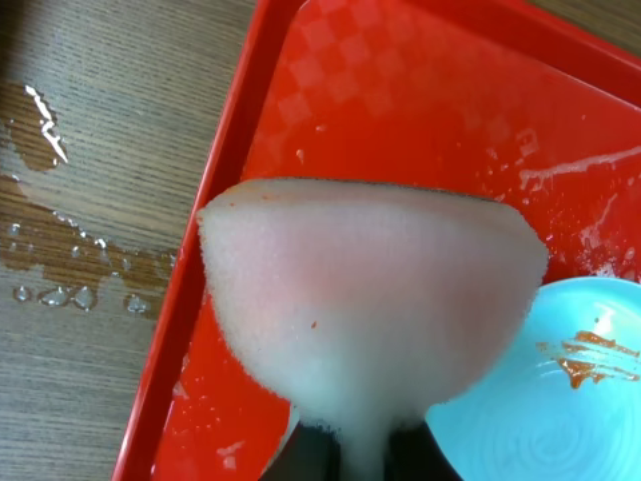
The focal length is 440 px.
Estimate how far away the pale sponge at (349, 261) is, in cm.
8.1
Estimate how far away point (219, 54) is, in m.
0.19
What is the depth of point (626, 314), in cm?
23.7
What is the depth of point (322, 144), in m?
0.20
